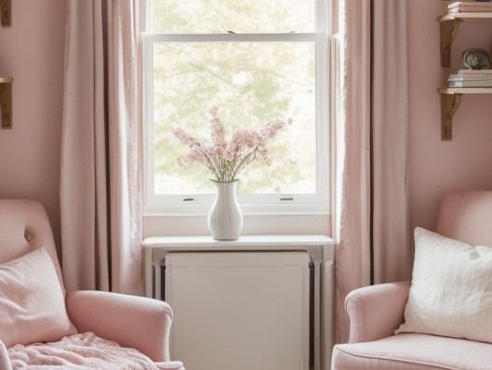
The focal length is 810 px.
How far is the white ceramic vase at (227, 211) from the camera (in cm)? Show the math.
Edges: (225, 182), (225, 241)
Actual span ≈ 23.8 cm
Span in pixels = 241 - 182 = 59 px
Distance from the camera = focal length × actual span / span in pixels = 810 × 23.8 / 59 = 326.7 cm
